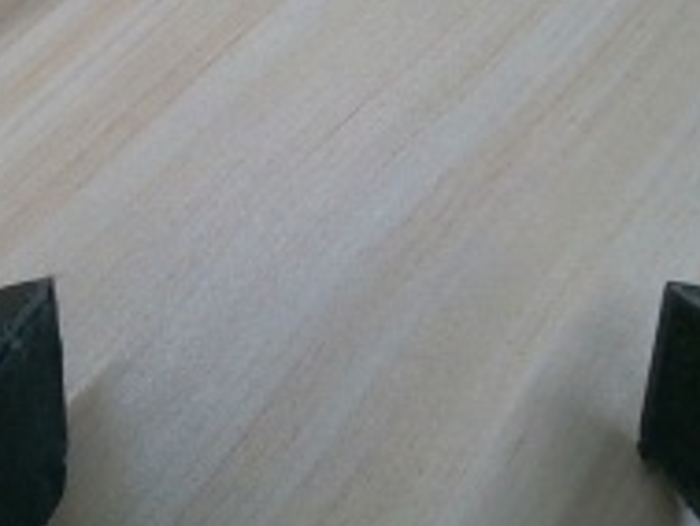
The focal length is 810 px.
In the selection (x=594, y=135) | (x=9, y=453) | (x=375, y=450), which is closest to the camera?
(x=9, y=453)

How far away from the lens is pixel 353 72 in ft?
0.452

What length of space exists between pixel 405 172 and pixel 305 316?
0.098ft

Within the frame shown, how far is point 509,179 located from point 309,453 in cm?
5.4

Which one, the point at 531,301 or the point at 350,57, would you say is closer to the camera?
the point at 531,301

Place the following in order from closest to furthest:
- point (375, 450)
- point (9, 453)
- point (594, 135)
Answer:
point (9, 453) < point (375, 450) < point (594, 135)

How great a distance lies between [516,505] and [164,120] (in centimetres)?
7.9

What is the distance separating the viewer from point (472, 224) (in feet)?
0.407

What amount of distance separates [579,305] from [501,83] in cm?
4.2

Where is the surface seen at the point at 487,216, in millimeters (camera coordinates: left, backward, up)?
(-21, -125, 7)

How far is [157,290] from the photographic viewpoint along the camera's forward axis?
0.114 meters

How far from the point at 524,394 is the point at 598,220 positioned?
3.2 centimetres

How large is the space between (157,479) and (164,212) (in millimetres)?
41

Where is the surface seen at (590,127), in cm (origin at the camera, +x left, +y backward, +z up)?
(-3.9, -13.5, 2.2)

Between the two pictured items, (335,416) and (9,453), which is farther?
(335,416)

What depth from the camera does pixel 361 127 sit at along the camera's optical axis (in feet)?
0.432

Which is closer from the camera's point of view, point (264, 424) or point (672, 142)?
point (264, 424)

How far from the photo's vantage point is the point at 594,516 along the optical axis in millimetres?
103

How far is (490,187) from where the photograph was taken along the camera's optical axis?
0.128m

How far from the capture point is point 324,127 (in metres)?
0.131

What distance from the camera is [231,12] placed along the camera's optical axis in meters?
0.143

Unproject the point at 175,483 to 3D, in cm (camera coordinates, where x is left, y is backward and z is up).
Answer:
(2.2, -10.1, -2.8)

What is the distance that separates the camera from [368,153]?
129 millimetres
